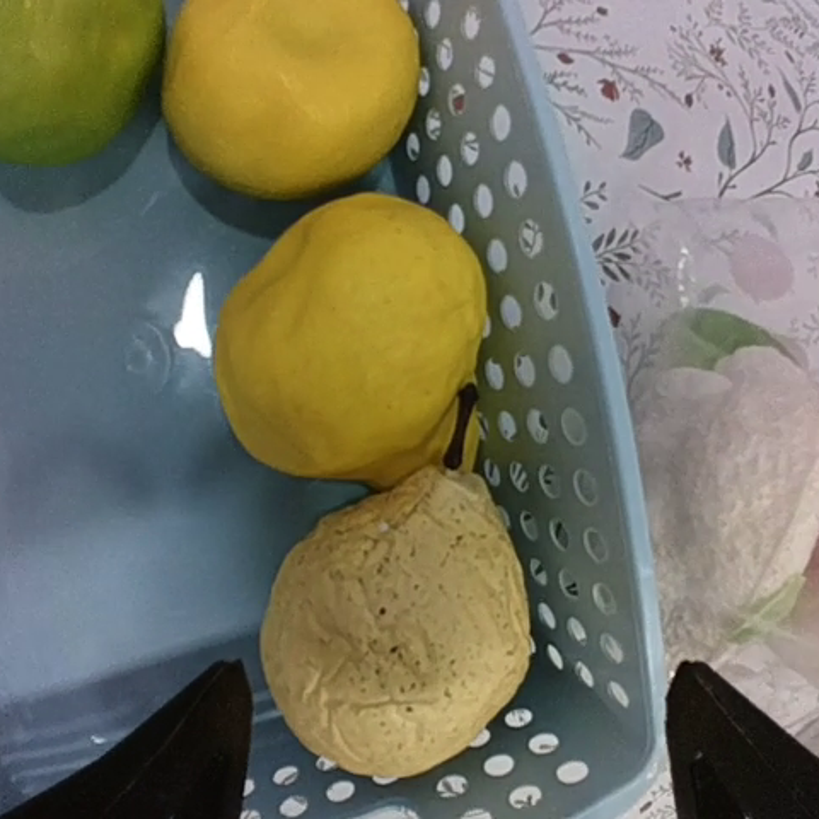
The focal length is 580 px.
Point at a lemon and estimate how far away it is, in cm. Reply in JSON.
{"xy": [350, 333], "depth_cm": 12.0}
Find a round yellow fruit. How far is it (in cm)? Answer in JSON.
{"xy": [289, 94], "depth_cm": 12.2}
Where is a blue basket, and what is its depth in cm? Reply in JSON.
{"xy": [104, 538], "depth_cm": 15.2}
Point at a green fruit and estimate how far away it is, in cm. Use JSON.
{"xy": [36, 81], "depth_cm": 9.9}
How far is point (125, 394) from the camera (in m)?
0.16
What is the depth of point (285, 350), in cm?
12.0
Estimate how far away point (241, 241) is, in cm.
16.8
